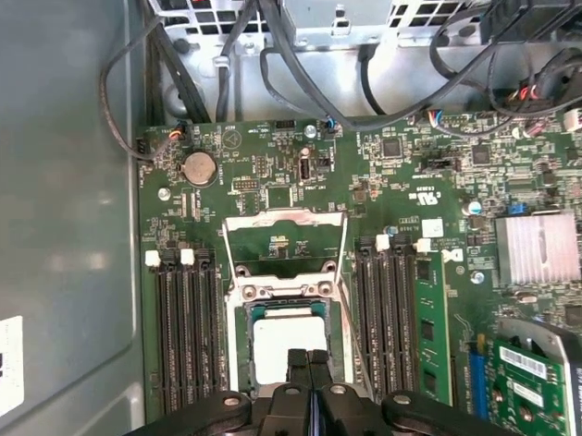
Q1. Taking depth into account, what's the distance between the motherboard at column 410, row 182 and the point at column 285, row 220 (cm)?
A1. About 8.4 cm, straight-line.

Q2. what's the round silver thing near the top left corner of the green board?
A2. a coin cell battery

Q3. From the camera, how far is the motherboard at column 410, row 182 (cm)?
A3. Its depth is about 23.6 cm.

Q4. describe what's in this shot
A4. A black gripper reaches over a green motherboard inside a metal chassis, with a processor in an open socket, memory slots on both sides and loose cables along the top.

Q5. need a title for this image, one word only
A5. Motherboard

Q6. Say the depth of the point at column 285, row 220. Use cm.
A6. That's 22.7 cm.

